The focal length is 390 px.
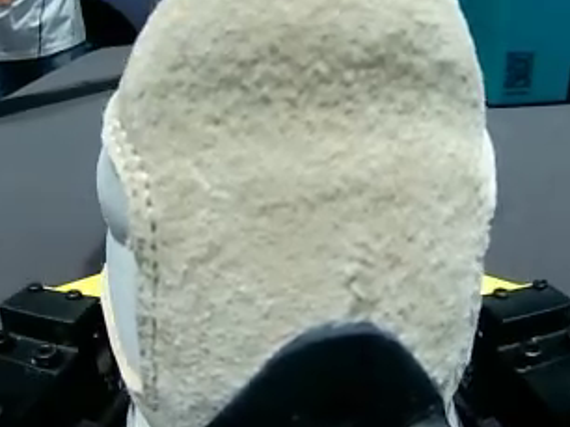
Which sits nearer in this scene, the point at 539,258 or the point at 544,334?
the point at 544,334

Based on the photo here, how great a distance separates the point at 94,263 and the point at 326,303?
0.155 m

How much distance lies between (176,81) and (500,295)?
0.084 meters

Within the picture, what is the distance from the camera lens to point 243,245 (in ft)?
0.176

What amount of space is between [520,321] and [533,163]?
0.232 meters

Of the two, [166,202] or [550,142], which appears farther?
[550,142]

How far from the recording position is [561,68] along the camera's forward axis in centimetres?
35.4

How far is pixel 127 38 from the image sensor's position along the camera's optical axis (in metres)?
2.253

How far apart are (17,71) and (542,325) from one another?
4.355ft

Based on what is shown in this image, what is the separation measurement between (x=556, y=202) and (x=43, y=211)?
314mm

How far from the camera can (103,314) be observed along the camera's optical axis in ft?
0.274

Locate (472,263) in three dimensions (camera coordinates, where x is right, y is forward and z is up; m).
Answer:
(0.029, 0.058, -0.009)

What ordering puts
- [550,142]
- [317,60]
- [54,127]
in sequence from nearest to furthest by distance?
[317,60]
[550,142]
[54,127]

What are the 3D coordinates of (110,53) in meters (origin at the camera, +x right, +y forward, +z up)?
(-0.381, 0.743, 0.330)

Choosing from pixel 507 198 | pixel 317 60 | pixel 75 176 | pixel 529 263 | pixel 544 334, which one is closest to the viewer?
pixel 317 60

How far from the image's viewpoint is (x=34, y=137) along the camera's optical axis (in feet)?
1.038

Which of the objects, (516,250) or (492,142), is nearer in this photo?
(516,250)

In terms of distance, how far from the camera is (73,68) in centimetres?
62.1

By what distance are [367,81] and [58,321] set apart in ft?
0.246

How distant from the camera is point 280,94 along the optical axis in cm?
5.1

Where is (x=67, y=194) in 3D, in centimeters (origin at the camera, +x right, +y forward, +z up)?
(-13.9, 22.8, 0.6)

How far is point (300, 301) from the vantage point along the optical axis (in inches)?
2.13

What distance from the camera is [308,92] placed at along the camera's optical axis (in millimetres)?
50
